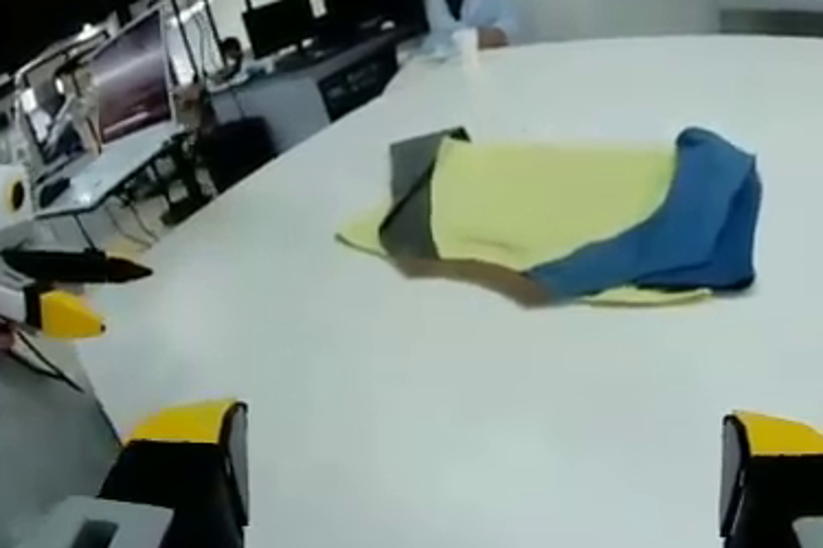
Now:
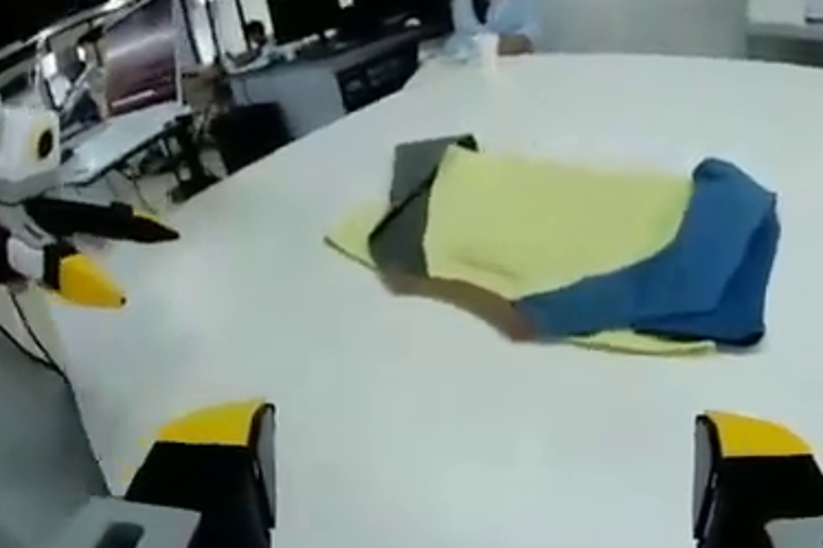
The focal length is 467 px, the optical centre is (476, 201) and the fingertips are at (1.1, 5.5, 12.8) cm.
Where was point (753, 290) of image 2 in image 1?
[742, 240]
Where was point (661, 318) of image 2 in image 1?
[660, 273]
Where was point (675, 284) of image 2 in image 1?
[669, 242]
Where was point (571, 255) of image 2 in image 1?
[571, 226]
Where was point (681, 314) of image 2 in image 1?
[678, 268]
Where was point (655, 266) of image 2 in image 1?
[648, 228]
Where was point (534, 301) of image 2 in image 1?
[543, 270]
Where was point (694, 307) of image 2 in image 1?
[689, 261]
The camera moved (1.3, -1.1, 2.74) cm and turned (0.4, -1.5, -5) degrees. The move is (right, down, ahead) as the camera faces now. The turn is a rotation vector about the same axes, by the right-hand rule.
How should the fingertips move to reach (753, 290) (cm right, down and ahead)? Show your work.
Match in image 1: (742, 240)
Lens distortion: too large to triangulate
Depth: about 28.8 cm
Right of the camera: about 19.9 cm
Down from the camera: about 6.4 cm
Offset = (right, down, depth) - fingertips = (19.9, 6.4, 28.8) - (1.1, 5.5, 12.8) = (18.8, 0.9, 16.0) cm
Is that point where the fingertips would close? no
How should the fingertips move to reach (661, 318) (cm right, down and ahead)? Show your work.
Match in image 1: (660, 273)
Lens distortion: too large to triangulate
Depth: about 28.0 cm
Right of the camera: about 12.1 cm
Down from the camera: about 7.6 cm
Offset = (right, down, depth) - fingertips = (12.1, 7.6, 28.0) - (1.1, 5.5, 12.8) = (11.0, 2.1, 15.2) cm
Is that point where the fingertips would close? no
